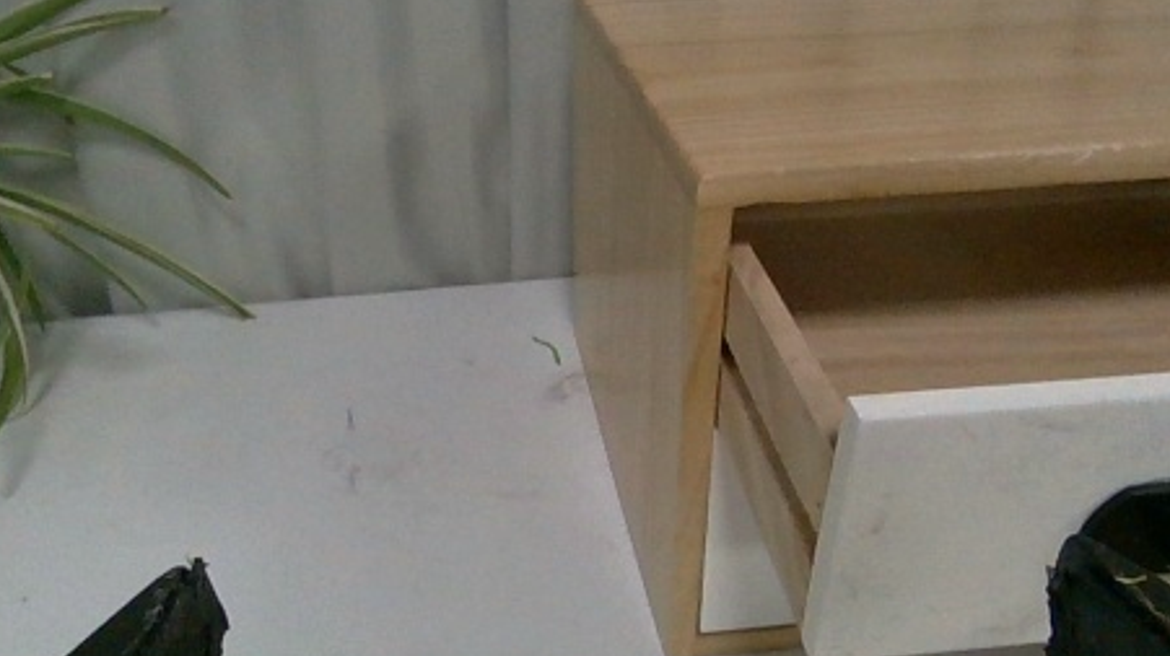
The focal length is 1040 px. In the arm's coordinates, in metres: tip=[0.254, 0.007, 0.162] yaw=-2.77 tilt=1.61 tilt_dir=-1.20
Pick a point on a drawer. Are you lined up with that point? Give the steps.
Drawer: at (958, 369)
Going straight down, the gripper lands: below the image
Gap right in the image ≈ 0.138 m
Gap up in the image ≈ 0.208 m
Image right, in the arm's axes = (cos(yaw), sin(yaw)) = (cos(-2.77), sin(-2.77)) = (-0.932, -0.363)
Image up, in the arm's axes = (-sin(yaw), cos(yaw)) = (0.363, -0.932)
Move = gap right × image right + gap up × image up = 0.138 × (-0.932, -0.363) + 0.208 × (0.363, -0.932) = (-0.053, -0.244) m
Goal = tip + move = (0.254, 0.007) + (-0.053, -0.244) = (0.201, -0.237) m
Distance to move = √((-0.053)² + (-0.244)²) = 0.250 m
Lined up (within 0.02 m)? 0.250 ≥ 0.02, so no
